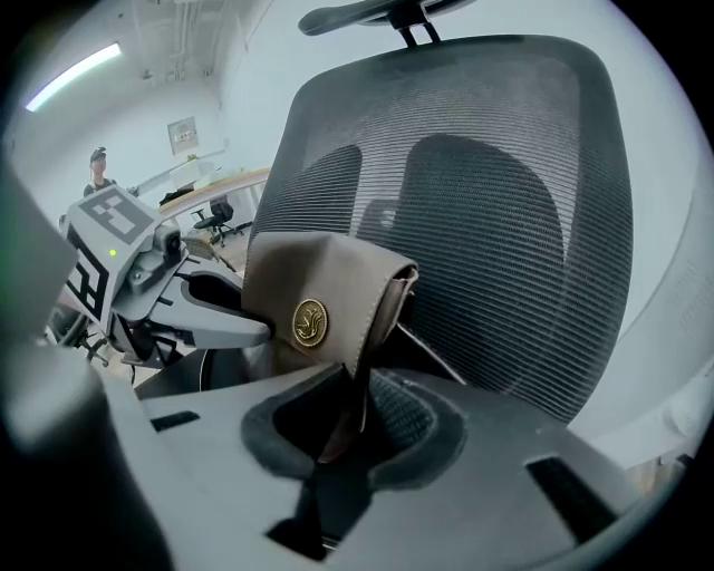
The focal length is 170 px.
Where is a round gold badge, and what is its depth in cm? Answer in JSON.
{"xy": [308, 321], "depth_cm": 12.5}
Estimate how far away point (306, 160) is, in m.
0.206
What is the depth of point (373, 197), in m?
0.145
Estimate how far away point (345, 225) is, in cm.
16.1
